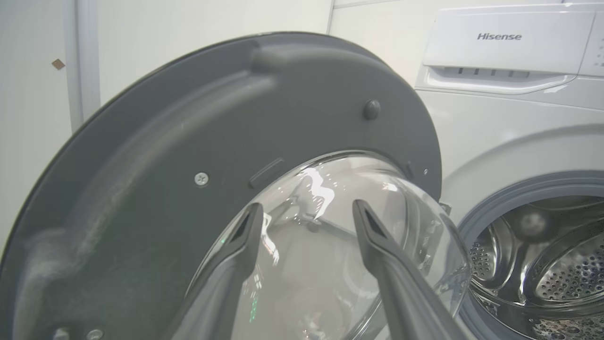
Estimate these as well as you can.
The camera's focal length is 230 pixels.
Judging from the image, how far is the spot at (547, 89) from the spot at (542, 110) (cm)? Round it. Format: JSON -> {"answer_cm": 3}
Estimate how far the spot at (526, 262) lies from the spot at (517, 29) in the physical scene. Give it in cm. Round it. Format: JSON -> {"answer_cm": 36}
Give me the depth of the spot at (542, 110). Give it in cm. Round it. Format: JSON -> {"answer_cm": 30}
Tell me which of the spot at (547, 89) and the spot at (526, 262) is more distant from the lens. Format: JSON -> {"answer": "spot at (526, 262)"}
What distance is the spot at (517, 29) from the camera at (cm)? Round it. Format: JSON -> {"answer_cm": 31}
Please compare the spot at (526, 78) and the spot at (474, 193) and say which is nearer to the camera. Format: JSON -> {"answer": "spot at (526, 78)"}
